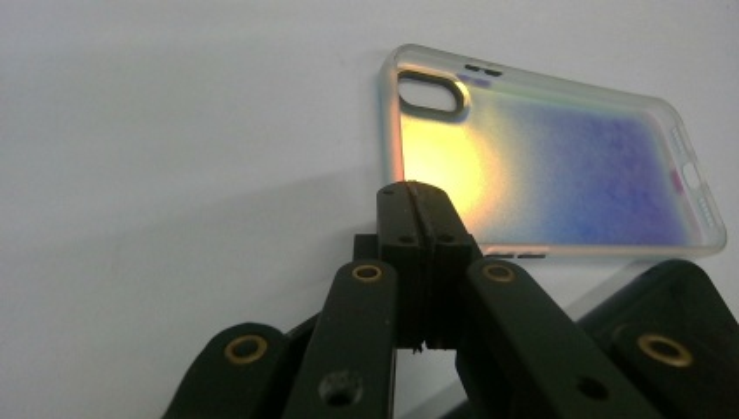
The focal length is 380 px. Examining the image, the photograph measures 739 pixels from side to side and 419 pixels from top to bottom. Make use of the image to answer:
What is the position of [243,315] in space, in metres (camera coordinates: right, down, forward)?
(-0.033, 0.027, 0.098)

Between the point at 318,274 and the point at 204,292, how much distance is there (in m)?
0.030

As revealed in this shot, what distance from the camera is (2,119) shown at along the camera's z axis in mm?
95

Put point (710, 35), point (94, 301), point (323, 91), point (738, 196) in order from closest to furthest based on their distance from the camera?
point (94, 301)
point (323, 91)
point (738, 196)
point (710, 35)

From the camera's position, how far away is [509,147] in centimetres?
14.9

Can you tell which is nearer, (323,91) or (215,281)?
(215,281)

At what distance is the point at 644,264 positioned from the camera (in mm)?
153

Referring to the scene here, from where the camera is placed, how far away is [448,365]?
11.0 cm

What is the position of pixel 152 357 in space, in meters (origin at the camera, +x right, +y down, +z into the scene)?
(-0.052, 0.035, 0.089)

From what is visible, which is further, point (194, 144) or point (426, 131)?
point (426, 131)

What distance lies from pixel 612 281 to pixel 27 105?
7.65 inches

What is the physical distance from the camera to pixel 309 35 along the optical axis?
135mm

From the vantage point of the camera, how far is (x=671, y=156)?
0.601ft

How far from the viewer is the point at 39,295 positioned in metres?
0.086

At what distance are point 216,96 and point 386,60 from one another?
63 millimetres

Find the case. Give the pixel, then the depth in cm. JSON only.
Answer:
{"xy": [558, 166], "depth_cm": 15.6}

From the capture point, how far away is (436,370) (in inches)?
4.32

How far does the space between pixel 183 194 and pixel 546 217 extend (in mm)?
125
